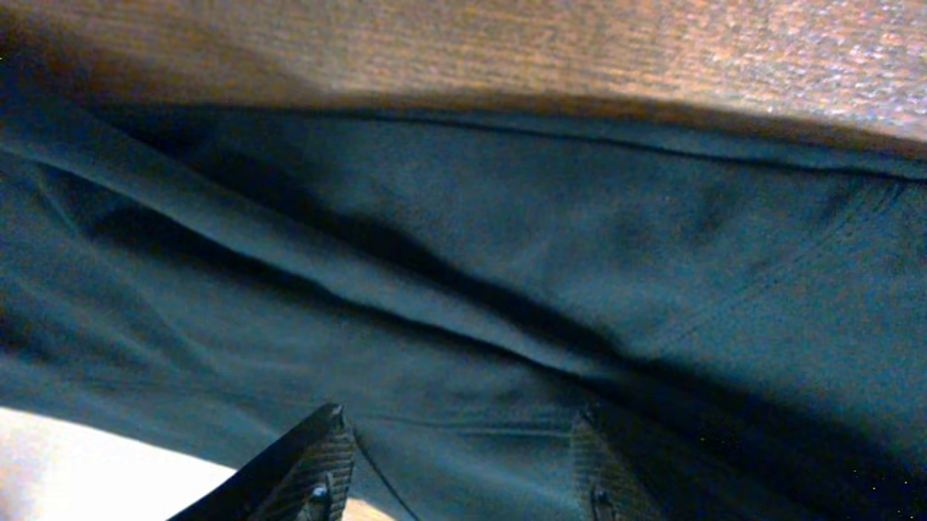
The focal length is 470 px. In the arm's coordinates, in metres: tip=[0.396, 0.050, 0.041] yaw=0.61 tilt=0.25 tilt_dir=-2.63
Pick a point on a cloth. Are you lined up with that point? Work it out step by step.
Cloth: at (452, 272)
Going straight down, the gripper lands at: (497, 323)
Gap right in the picture ≈ -0.015 m
Gap up in the picture ≈ 0.012 m
Picture right, in the arm's axes = (cos(yaw), sin(yaw)) = (cos(0.61), sin(0.61)) = (0.820, 0.573)
Picture up, in the arm's axes = (-sin(yaw), cos(yaw)) = (-0.573, 0.820)
Move = gap right × picture right + gap up × picture up = -0.015 × (0.820, 0.573) + 0.012 × (-0.573, 0.820) = (-0.019, 0.001) m
Target = tip + move = (0.396, 0.050) + (-0.019, 0.001) = (0.377, 0.051) m
Distance to move = √((-0.019)² + 0.001²) = 0.019 m
Lined up (within 0.02 m)? 0.019 < 0.02, so yes
